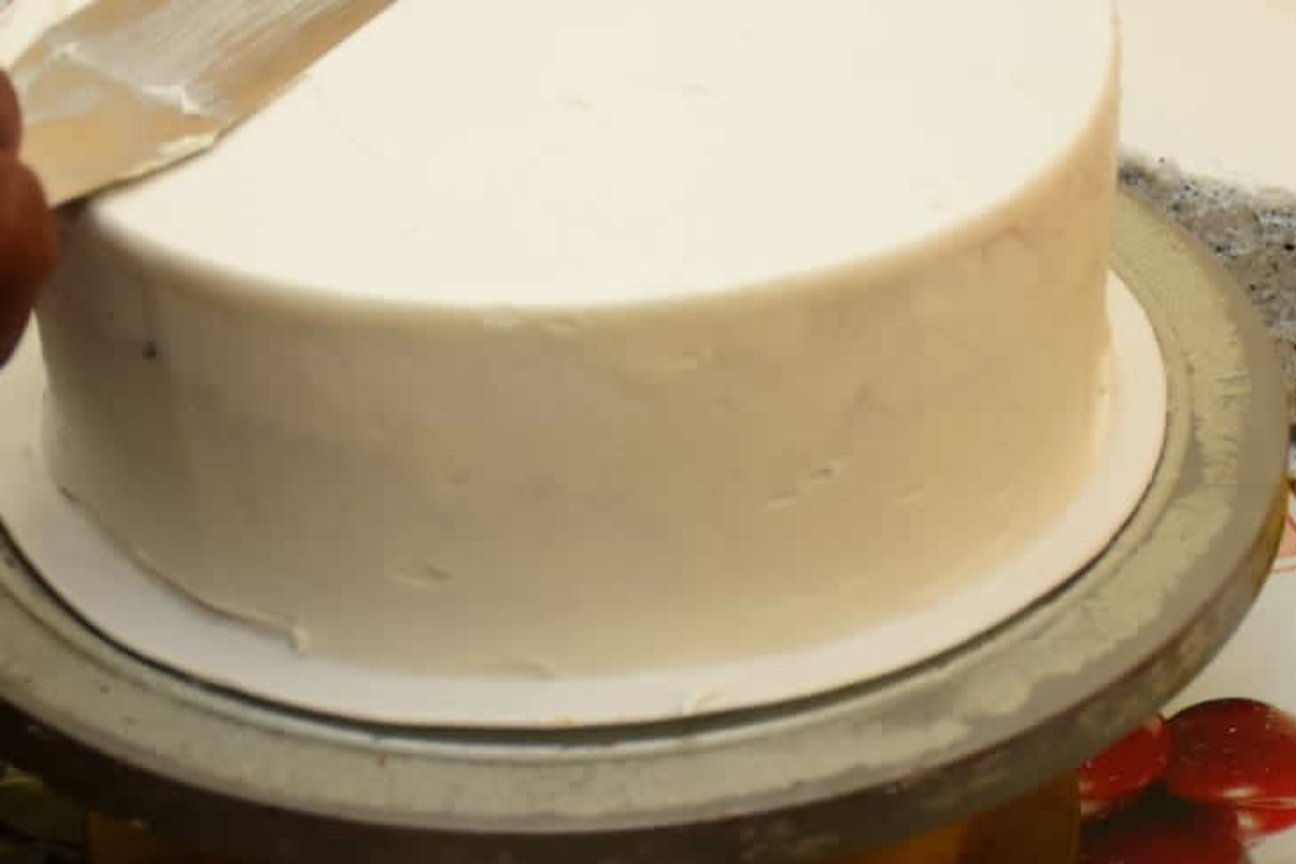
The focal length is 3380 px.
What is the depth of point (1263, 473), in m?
0.739
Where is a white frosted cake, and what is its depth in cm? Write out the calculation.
Pixel: (612, 260)
Opposite edges: (48, 443), (1113, 96)
Apparent size = √((1113 − 48)² + (443 − 96)²) = 1120 px
True size ≈ 23.4 cm
Distance from the camera = focal length × true size ÷ apparent size = 3380 × 23.4 ÷ 1120 = 70.6 cm
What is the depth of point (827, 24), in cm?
74.3
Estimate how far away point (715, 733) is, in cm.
68.7
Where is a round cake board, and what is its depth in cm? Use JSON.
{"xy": [628, 768], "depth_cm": 67.6}
